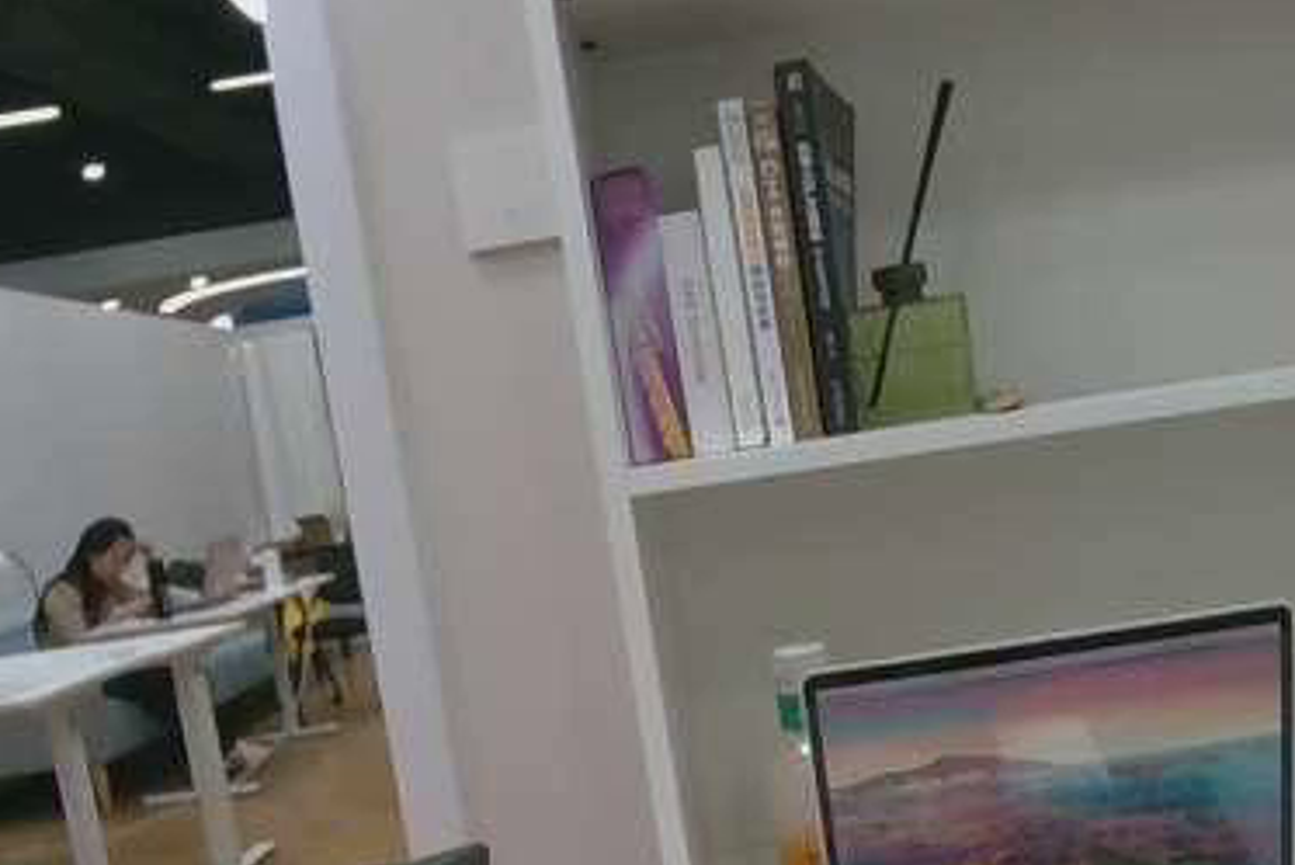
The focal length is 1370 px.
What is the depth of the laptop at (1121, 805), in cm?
85.9
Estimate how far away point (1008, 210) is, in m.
1.115
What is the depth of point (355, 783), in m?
4.875
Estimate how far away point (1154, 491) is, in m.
1.138
